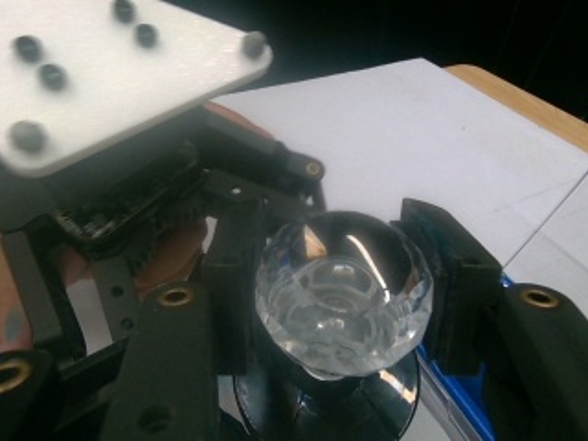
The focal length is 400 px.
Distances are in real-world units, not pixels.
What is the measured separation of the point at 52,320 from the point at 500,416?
109 mm

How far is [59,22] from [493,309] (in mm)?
107

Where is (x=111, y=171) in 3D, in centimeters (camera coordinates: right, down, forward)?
(-5.4, -1.4, 11.8)

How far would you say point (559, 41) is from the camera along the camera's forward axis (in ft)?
3.910

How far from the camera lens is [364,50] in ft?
3.929

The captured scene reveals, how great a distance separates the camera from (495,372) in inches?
2.84

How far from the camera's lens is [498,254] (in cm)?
28.8

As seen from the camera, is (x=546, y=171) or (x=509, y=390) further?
(x=546, y=171)

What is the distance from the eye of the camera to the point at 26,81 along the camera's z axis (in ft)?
0.257

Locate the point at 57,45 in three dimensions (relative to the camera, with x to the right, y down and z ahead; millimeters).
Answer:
(-49, -36, 83)

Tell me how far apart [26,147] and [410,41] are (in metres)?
1.369

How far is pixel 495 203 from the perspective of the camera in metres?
0.330

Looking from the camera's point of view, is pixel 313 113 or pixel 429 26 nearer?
pixel 313 113

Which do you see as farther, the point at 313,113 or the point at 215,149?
the point at 313,113

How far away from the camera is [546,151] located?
0.389m

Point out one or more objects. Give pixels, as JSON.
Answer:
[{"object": "clear faceted knob", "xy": [342, 291]}]

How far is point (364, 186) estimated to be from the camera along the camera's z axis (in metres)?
0.341
